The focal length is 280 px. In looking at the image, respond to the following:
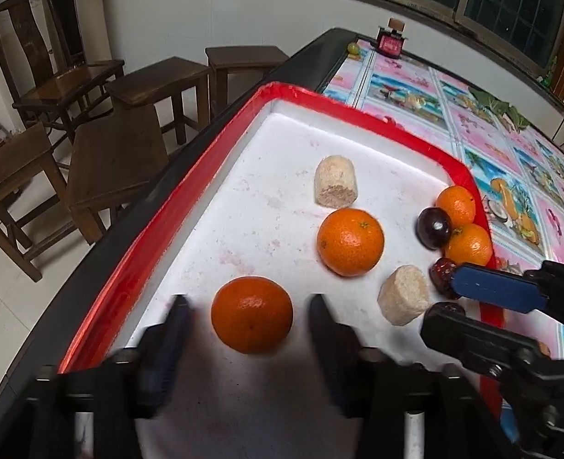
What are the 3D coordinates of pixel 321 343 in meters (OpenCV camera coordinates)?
(0.014, 0.039, 0.093)

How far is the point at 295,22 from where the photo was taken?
1107 mm

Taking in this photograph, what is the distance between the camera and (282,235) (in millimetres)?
168

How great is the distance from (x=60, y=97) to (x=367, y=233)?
1.25 meters

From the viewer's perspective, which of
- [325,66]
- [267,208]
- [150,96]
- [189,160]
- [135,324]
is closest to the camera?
[135,324]

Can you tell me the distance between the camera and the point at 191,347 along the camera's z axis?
0.396ft

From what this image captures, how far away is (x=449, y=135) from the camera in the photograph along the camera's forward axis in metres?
0.32

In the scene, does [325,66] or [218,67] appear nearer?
[325,66]

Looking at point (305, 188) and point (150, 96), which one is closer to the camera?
point (305, 188)

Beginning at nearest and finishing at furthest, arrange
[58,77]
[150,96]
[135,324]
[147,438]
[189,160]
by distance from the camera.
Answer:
1. [147,438]
2. [135,324]
3. [189,160]
4. [150,96]
5. [58,77]

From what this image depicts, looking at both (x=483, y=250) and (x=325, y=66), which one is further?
(x=325, y=66)

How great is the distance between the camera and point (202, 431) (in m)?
0.10

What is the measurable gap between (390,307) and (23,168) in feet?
3.09

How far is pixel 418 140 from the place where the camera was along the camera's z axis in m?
0.23

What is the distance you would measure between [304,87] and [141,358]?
0.34 metres

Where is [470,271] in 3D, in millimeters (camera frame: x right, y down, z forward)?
(101, 22, 125)

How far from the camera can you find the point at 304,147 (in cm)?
22.4

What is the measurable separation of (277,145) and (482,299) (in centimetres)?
18.2

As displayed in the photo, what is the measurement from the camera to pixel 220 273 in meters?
0.15

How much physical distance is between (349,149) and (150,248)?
0.18 m

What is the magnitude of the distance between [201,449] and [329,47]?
59.6 cm

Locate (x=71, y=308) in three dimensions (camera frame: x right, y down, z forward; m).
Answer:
(-0.117, 0.045, 0.122)

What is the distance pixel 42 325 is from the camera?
11.1cm
